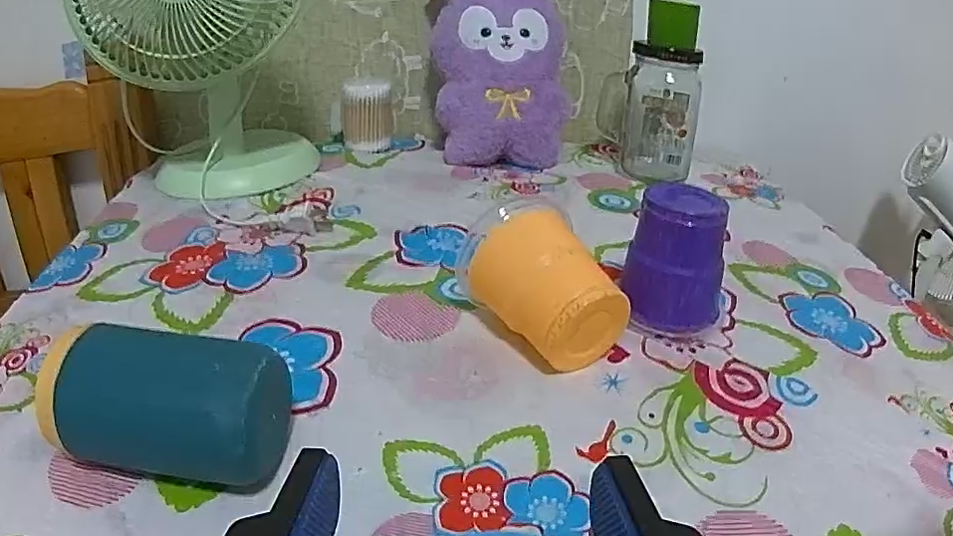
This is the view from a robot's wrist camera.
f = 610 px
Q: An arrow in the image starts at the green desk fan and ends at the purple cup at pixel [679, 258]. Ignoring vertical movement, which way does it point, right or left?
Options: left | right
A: right
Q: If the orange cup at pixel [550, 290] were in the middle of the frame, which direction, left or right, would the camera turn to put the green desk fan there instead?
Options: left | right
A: left
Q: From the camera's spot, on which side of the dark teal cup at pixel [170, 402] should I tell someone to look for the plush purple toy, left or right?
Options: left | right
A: right
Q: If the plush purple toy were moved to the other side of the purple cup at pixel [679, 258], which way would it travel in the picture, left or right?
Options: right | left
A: right
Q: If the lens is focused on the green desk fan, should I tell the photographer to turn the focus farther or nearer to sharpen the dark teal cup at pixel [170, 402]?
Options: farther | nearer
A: nearer
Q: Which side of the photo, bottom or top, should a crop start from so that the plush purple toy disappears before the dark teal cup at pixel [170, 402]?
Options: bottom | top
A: top
